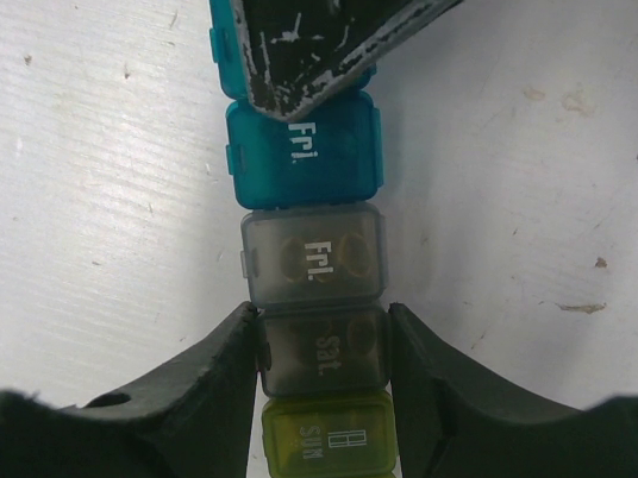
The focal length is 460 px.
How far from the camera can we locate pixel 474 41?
138mm

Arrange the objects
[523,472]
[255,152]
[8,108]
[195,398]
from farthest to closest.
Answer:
[8,108], [255,152], [195,398], [523,472]

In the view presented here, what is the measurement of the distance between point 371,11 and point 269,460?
0.125m

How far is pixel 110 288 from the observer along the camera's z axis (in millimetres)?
155

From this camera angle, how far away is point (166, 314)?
15.6cm

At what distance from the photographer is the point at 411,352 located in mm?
106

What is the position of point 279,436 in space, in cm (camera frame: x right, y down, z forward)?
(-1.2, 6.0, 13.7)

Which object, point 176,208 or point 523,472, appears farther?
point 176,208

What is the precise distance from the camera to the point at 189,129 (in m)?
0.144

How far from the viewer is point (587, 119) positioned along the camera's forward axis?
142 mm

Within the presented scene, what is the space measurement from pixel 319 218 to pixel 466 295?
0.062m

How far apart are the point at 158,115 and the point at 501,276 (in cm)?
12.1

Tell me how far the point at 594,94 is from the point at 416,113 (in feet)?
0.181

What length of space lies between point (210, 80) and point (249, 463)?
0.438ft

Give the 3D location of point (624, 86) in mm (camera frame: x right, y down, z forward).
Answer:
(93, -47, 140)

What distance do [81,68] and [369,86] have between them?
8.6 centimetres

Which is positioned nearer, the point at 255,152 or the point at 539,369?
the point at 255,152

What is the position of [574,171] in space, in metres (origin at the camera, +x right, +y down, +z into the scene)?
(0.081, -0.021, 0.146)

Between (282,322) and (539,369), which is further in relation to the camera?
(539,369)

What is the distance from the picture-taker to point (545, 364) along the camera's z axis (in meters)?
0.159

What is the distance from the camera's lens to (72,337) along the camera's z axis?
0.159 m

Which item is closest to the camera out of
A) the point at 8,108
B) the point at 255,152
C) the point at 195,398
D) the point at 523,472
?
the point at 523,472

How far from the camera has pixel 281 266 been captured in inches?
5.07
